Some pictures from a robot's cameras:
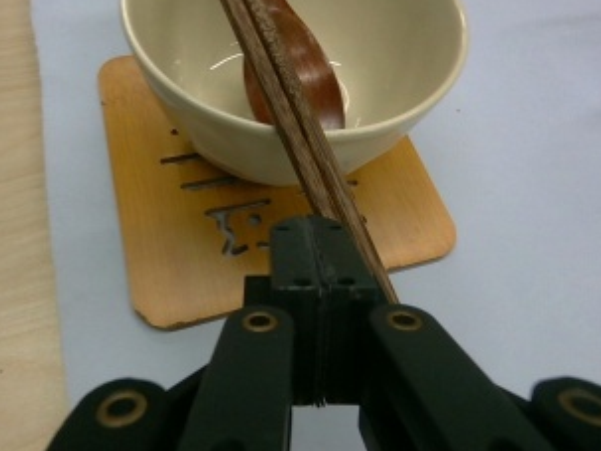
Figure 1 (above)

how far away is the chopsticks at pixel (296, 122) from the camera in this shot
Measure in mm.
108
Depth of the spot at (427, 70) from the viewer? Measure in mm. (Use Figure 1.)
167
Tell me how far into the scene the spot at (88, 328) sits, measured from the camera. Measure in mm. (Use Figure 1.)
157
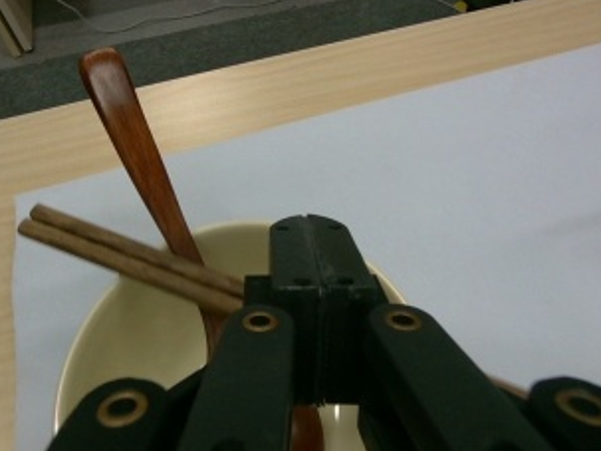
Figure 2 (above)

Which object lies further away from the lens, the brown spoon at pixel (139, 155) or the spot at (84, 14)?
spot at (84, 14)
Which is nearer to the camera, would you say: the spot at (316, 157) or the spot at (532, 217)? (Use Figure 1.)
spot at (316, 157)
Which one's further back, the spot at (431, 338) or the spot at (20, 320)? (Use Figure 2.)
spot at (20, 320)
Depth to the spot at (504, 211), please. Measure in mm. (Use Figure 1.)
209
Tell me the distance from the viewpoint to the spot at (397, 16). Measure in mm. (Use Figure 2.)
1492
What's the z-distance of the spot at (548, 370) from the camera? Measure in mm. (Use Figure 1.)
178
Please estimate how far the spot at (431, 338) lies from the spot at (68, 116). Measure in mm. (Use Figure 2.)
337
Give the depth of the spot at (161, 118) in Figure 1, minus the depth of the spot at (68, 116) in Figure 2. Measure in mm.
-120
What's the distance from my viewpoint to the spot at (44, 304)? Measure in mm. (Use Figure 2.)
219
